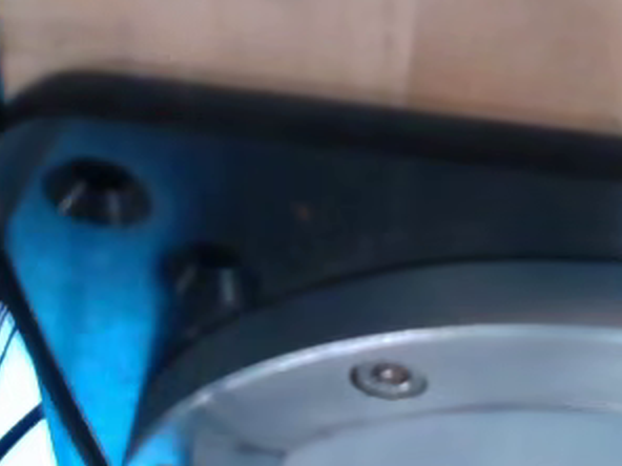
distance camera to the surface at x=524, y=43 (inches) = 4.7
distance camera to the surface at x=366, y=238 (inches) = 5.4
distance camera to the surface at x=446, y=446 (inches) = 5.5
